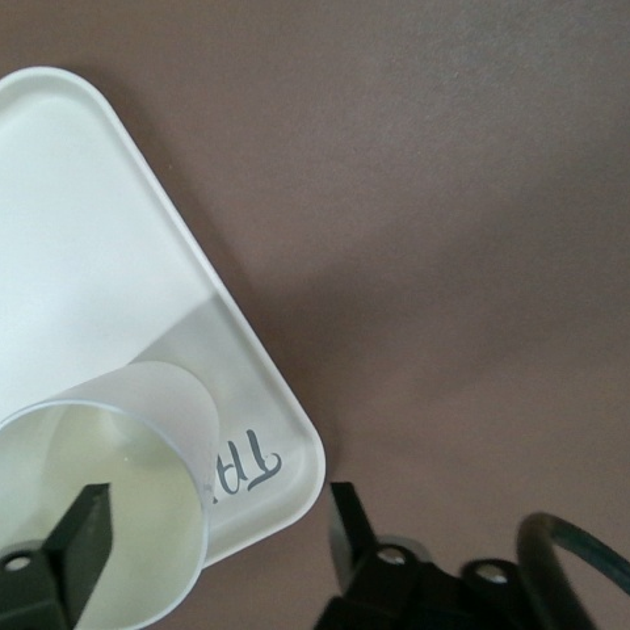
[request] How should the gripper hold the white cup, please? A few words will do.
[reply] Gently by its wall, keeping it steady.
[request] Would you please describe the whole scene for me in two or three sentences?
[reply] A white cup and a white tray with dark lettering near one corner are on a plain brownish surface, and both are partly cut off by the left side of the view. Black gripper parts and a dark cable show along the bottom, and soft shadows fall across the surface.
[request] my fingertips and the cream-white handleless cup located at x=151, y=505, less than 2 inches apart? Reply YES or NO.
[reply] NO
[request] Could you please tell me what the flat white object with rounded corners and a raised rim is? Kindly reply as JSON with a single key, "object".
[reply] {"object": "tray"}
